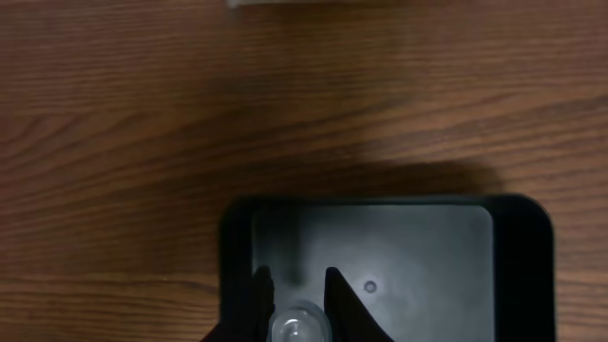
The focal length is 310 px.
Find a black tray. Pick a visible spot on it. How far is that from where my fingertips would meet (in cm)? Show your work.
Where the fingertips would meet: at (298, 285), depth ≈ 9.7 cm
Black tray: at (442, 257), depth ≈ 21.0 cm
Ahead = object depth - fingertip depth = 21.0 - 9.7 = 11.3 cm
Right of the fingertips ≈ 9.8 cm
Down from the fingertips ≈ 2.3 cm
Distance = √(ahead² + right² + down²) = √(11.3² + 9.8² + 2.3²) = 15.1 cm
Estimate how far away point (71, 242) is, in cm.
23.7
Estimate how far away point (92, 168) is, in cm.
23.7
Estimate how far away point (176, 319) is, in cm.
22.7
